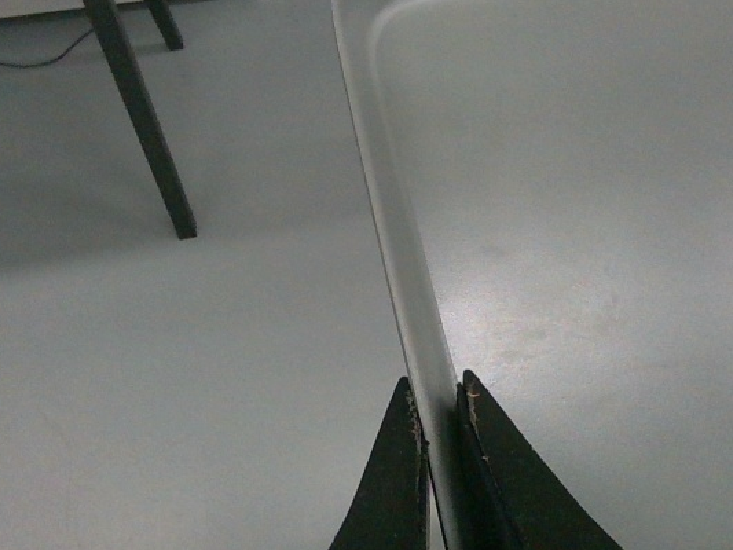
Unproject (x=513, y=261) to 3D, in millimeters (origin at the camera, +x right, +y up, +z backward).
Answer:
(30, 3, -115)

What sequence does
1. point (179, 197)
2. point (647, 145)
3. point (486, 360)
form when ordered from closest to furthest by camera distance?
point (486, 360) → point (647, 145) → point (179, 197)

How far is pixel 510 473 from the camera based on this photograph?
0.072 m

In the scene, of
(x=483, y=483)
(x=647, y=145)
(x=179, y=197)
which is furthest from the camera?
(x=179, y=197)

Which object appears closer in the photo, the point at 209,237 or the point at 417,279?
the point at 417,279

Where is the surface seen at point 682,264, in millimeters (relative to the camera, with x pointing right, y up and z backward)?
(66, 2, -113)

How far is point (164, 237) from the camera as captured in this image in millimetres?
1090

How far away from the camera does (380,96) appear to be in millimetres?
135

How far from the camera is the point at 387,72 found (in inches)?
5.45

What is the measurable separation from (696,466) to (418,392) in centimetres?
5.9

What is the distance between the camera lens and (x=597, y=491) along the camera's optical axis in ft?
0.314

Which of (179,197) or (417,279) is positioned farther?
(179,197)

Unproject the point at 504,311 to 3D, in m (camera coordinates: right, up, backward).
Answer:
(0.027, -0.007, -0.110)

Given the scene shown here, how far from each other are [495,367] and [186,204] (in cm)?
103.2

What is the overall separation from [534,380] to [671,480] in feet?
0.104

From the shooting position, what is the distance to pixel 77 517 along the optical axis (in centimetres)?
86.1

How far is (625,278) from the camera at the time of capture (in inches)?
4.40

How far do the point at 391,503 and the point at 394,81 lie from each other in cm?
10.3

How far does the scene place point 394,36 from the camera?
0.470ft

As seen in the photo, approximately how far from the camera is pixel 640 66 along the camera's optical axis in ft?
0.444

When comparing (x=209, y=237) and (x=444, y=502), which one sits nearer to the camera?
(x=444, y=502)

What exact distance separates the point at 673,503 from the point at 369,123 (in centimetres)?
10.0
